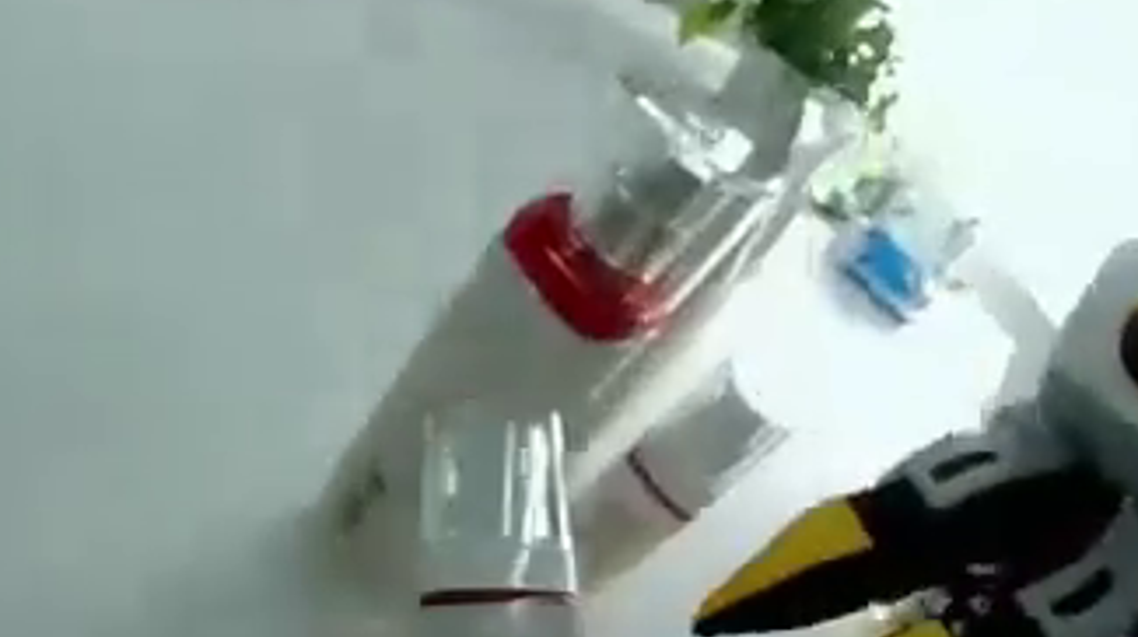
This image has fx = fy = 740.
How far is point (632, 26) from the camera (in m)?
1.222
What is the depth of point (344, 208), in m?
0.356
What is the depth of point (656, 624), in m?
0.288
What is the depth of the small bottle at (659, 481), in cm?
21.1
